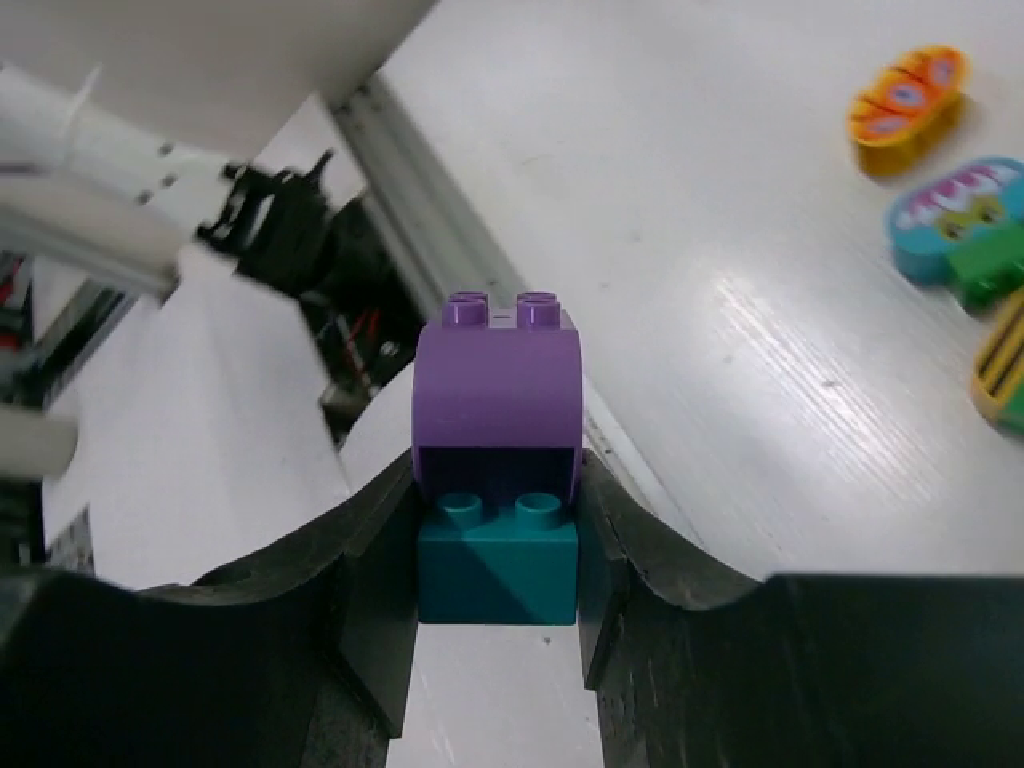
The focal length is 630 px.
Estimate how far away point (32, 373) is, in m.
0.930
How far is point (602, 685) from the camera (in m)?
0.081
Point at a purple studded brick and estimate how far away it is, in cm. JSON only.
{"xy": [500, 380], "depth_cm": 12.0}
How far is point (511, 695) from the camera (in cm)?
38.2
